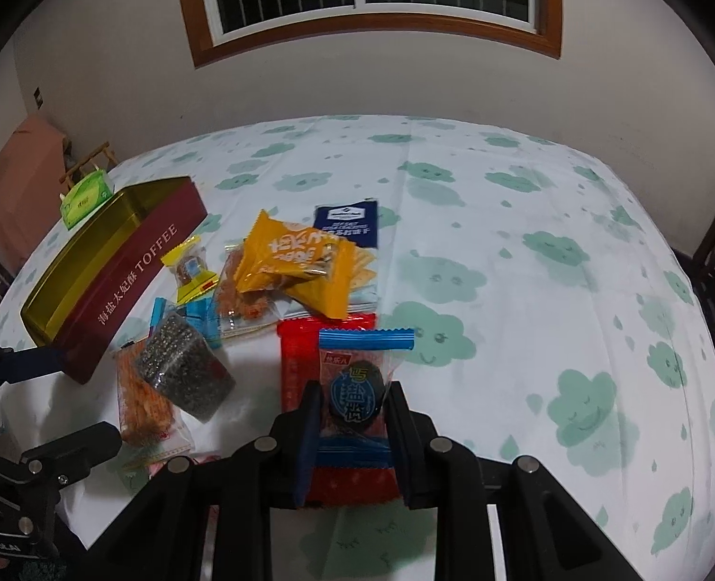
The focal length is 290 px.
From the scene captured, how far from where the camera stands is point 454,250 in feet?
0.728

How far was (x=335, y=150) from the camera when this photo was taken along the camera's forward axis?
0.369 m

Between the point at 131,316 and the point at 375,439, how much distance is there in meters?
0.235

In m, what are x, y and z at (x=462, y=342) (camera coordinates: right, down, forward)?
(0.065, 0.031, 0.169)

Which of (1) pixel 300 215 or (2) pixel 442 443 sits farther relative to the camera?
(1) pixel 300 215

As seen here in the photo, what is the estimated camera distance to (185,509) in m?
0.046

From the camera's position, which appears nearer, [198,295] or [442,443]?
[442,443]

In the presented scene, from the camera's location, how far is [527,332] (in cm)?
16.9

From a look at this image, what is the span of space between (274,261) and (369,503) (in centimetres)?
13.7

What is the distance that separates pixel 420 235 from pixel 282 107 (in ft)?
3.832

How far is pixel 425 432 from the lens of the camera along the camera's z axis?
0.085 metres

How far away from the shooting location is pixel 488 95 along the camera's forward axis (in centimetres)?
85.3

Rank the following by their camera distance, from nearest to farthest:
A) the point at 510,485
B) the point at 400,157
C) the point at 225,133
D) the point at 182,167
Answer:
the point at 510,485, the point at 400,157, the point at 182,167, the point at 225,133

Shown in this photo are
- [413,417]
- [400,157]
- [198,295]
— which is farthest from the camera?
[400,157]

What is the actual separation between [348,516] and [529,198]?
0.335 meters

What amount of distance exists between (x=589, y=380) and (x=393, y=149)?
1.138 ft

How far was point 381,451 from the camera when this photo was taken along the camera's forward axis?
4.14 inches

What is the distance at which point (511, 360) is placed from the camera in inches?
6.20

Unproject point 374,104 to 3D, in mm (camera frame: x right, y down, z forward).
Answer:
(69, -745, 996)

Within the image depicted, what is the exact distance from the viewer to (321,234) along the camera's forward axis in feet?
0.576

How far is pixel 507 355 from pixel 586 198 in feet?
0.962

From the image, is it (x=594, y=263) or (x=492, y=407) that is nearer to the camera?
(x=492, y=407)

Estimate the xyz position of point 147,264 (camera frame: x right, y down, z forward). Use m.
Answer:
(-0.196, -0.029, 0.220)
